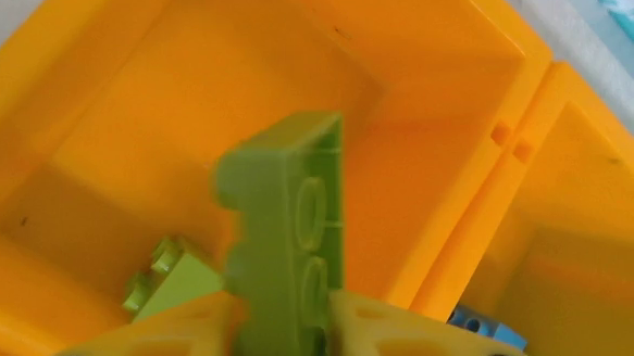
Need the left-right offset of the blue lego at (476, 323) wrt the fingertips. Right: 9.0 centimetres
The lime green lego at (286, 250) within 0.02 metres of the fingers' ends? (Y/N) N
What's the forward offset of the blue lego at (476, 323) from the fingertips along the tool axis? 7.2 centimetres
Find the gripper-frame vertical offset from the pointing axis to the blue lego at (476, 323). Down: 8.4 centimetres
